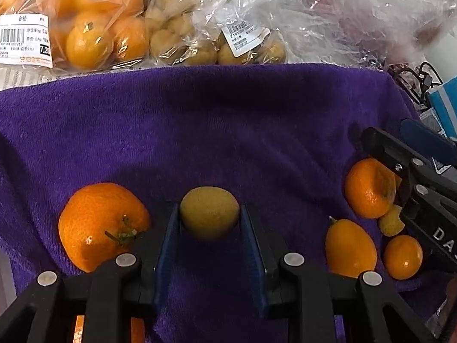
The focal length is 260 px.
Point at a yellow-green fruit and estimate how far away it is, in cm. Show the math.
Pixel: (209, 212)
Opposite edges: (189, 191), (228, 231)
Size in the image = sqrt((228 - 189)^2 + (231 - 191)^2) = 56 px
Real size: about 2.5 cm
Distance = focal length * real size / size in the image = 260 * 2.5 / 56 = 11.6 cm
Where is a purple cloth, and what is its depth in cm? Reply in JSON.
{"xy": [269, 134], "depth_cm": 17.0}
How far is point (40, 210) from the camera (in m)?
0.12
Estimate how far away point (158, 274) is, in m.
0.07
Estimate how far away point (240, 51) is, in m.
0.18
